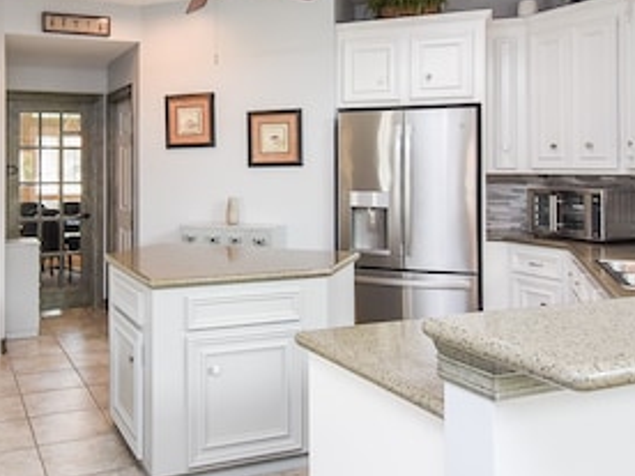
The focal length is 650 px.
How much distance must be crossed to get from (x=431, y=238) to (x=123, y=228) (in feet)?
8.54

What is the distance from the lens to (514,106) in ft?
14.9

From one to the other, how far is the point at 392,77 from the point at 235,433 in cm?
266

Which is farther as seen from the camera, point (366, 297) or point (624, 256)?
point (366, 297)

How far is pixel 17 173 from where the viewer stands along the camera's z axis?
18.1ft

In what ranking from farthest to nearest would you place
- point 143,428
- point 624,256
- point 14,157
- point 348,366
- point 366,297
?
point 14,157 → point 366,297 → point 624,256 → point 143,428 → point 348,366

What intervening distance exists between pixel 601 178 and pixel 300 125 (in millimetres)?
1986

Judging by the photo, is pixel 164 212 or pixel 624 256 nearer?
pixel 624 256

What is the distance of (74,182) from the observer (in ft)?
19.2

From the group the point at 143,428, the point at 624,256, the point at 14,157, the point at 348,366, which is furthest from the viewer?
the point at 14,157

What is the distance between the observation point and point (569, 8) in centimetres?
413

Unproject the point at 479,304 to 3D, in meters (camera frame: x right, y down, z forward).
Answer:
(0.98, 0.39, 4.44)

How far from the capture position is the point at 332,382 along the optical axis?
1659mm

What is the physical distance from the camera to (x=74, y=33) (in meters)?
4.48

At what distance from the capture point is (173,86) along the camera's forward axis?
4752 millimetres

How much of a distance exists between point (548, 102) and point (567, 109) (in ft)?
0.46

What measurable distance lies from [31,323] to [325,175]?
8.53ft

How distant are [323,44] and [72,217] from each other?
2.94 meters

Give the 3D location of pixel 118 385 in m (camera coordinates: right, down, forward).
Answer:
(-0.96, 0.70, 3.10)

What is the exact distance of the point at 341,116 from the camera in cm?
451

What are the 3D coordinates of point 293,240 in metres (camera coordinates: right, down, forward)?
(-0.20, 0.00, 4.76)

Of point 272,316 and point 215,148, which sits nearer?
point 272,316

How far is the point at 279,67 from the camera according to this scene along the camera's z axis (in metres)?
4.61
